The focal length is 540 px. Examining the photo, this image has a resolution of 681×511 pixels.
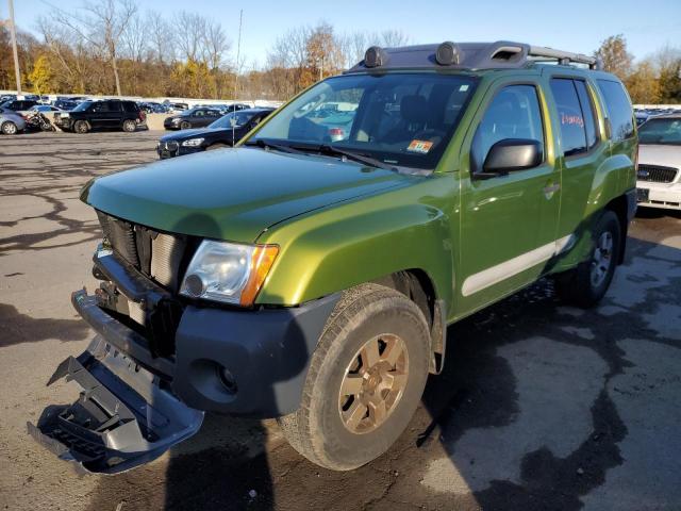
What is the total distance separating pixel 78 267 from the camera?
18.8 ft

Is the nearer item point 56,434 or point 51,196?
point 56,434

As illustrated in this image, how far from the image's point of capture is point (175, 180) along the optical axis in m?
2.75

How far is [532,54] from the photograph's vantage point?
3.91m

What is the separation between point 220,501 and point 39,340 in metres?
2.36

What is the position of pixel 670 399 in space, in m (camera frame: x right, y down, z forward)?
(2.08, 0.91, 3.41)

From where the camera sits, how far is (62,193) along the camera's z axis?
10.2 meters

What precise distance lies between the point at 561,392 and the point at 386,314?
166cm

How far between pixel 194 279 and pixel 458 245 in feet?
4.73

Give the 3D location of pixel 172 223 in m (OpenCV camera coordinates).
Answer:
(-0.71, -0.14, 2.31)

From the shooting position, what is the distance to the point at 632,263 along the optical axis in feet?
21.3

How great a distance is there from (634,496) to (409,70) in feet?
9.04

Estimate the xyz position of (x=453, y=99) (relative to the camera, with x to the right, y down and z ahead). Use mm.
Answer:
(671, -923, 3211)

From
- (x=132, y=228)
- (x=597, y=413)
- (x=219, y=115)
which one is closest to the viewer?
(x=132, y=228)

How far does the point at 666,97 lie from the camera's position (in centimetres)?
6231

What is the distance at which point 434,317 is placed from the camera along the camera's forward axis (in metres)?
2.94

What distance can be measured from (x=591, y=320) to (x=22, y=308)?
4.86 metres

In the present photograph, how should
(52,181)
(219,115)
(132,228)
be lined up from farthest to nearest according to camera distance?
(219,115) → (52,181) → (132,228)

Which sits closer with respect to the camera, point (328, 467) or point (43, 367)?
point (328, 467)

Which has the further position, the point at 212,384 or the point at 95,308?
the point at 95,308

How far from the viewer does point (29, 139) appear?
2377cm

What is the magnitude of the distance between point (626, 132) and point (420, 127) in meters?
2.72

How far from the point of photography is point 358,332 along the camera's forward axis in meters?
2.39
